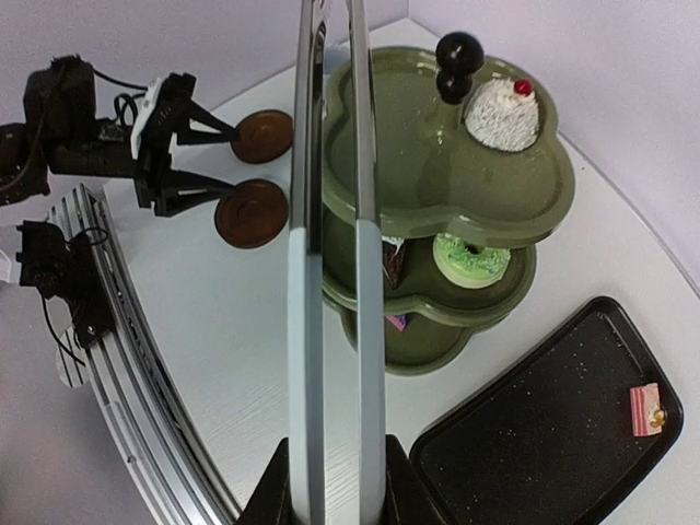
### What is the distance between the camera and pixel (281,310)?
47.4 centimetres

### What distance separates pixel (42,352) from the camera?
47.3 centimetres

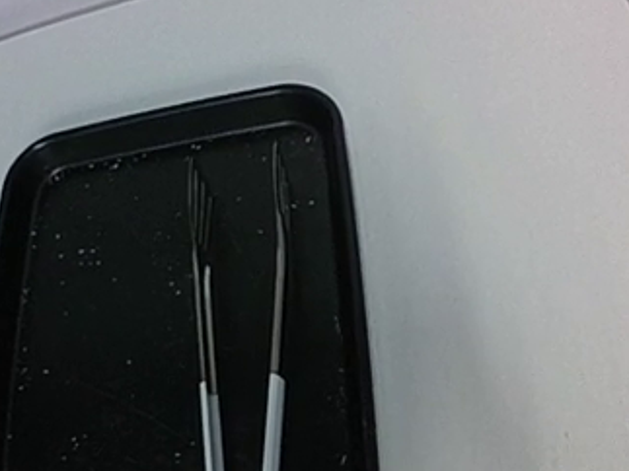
### What is the distance between the camera and pixel (454,222)?
39.4 centimetres

### What distance separates pixel (481,331) from the camera?
35.9 centimetres

